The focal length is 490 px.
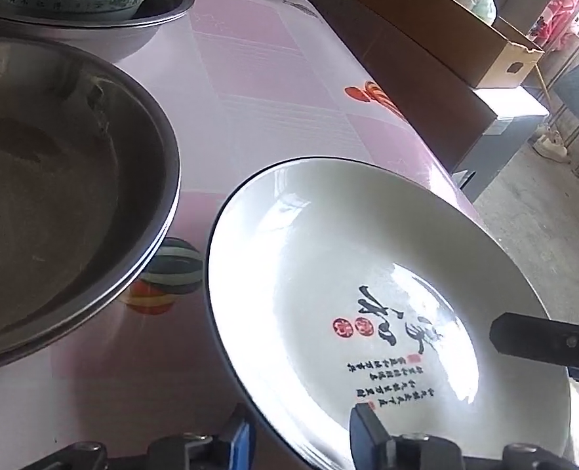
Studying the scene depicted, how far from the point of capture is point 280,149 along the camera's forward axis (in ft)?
0.982

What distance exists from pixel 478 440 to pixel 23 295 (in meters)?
0.193

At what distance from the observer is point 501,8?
4.119 feet

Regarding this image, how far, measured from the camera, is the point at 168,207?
183 mm

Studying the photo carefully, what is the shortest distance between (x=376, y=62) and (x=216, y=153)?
807mm

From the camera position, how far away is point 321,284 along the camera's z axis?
21.0 centimetres

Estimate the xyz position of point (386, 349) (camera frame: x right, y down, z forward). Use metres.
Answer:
(0.042, 0.048, 0.202)

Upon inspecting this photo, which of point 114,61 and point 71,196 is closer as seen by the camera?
point 71,196

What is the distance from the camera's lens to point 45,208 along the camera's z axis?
0.636 feet

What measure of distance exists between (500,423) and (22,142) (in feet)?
0.849

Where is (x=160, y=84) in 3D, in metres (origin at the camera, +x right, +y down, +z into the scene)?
(-0.084, -0.100, 0.302)

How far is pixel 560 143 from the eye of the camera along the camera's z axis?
2.100m

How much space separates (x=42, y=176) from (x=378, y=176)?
6.46 inches

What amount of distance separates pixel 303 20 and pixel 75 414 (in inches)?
18.29

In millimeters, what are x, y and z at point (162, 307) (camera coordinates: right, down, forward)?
(-51, 28, 190)

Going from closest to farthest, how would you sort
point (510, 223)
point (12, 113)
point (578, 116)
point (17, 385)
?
point (17, 385), point (12, 113), point (510, 223), point (578, 116)

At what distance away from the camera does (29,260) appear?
17.5 centimetres

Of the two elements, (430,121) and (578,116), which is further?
(578,116)

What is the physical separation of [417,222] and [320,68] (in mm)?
220

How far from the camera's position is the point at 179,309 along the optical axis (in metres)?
0.192

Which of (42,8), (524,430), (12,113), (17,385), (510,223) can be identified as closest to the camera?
(17,385)

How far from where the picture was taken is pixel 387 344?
204 millimetres

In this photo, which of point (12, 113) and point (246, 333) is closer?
point (246, 333)
